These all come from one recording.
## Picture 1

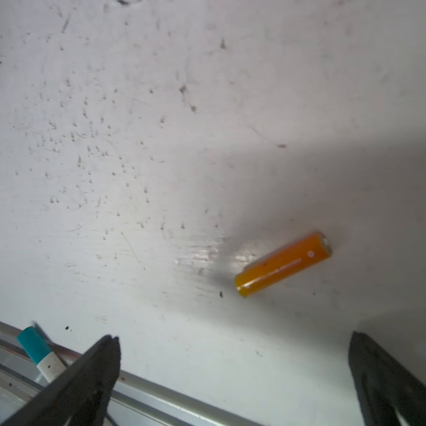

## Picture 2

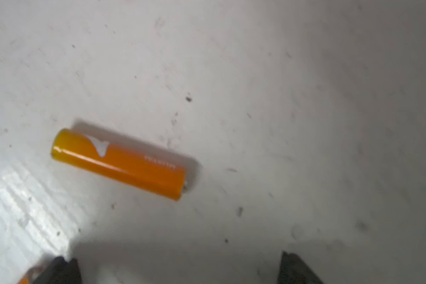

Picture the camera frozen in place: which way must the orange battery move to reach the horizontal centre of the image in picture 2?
right
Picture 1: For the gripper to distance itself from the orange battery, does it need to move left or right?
left
